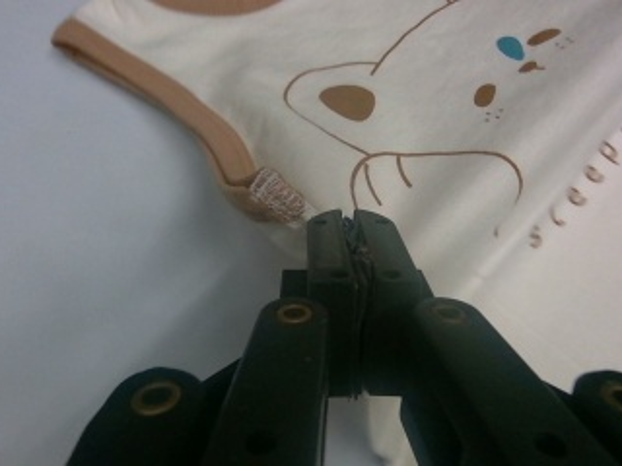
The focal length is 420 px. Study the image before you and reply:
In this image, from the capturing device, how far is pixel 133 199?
15.5 cm

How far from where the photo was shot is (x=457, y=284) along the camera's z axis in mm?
140

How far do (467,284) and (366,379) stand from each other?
0.07m

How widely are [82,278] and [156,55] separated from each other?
10.2 centimetres

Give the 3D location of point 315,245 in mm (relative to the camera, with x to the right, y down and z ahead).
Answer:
(1, 3, 93)

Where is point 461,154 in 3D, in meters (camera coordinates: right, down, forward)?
(0.060, -0.031, 0.169)

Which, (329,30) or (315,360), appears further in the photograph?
(329,30)

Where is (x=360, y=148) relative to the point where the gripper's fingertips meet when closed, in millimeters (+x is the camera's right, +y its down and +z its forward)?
(11, -35, 55)

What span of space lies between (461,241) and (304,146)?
6.9 centimetres

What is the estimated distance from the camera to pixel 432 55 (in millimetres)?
192

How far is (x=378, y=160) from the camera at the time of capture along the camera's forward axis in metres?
0.17

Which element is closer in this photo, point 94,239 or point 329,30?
point 94,239

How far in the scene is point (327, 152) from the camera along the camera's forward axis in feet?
0.54

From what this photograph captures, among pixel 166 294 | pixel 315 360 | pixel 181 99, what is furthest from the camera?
pixel 181 99

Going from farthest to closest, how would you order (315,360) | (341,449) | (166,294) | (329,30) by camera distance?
(329,30) → (166,294) → (341,449) → (315,360)

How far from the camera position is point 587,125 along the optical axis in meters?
0.18

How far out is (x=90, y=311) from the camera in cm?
13.8

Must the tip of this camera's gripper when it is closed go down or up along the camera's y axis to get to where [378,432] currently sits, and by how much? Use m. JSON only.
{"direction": "down", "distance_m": 0.053}

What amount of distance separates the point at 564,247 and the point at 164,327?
0.14m

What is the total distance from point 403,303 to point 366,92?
126 millimetres

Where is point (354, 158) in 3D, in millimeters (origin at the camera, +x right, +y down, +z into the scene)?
(17, -29, 164)

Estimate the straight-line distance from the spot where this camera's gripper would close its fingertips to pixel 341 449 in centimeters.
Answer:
6.1

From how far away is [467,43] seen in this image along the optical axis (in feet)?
0.64

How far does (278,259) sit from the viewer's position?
5.64 inches

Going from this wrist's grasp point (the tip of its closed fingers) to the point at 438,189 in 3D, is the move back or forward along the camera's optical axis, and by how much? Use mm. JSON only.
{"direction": "forward", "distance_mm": 50}

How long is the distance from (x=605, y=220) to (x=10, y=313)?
214 millimetres
